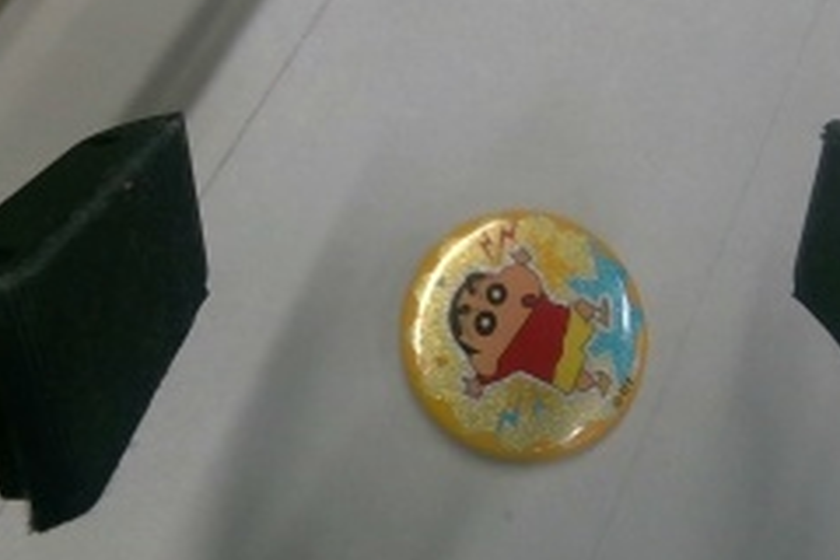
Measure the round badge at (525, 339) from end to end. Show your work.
Physical size ≈ 4.3 cm
Edges: (525, 211), (525, 456)
Size in the image = 456 - 211 = 245 px
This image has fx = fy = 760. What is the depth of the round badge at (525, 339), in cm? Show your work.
Depth = focal length · physical size / size in the image = 760 · 4.3 / 245 = 13.3 cm
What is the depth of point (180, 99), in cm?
14.7
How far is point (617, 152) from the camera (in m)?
0.149
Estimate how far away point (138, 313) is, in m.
0.083
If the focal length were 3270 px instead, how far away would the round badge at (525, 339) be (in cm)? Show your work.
Depth = focal length · physical size / size in the image = 3270 · 4.3 / 245 = 57.4 cm
